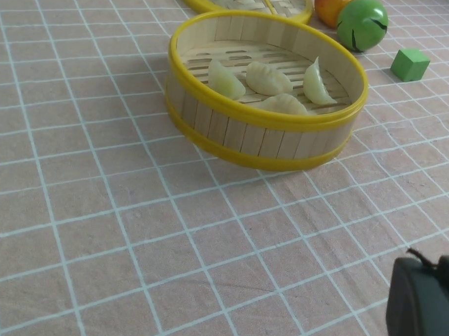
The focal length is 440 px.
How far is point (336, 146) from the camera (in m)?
0.49
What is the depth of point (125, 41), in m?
0.59
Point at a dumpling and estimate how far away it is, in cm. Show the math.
Location: (267, 80)
Opposite edges: (246, 73), (292, 88)
Span in pixels = √((292 - 246)² + (88 - 73)²) = 48 px
Real span ≈ 5.4 cm
Distance = focal length × real span / span in pixels = 440 × 5.4 / 48 = 49.5 cm
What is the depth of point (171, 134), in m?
0.47
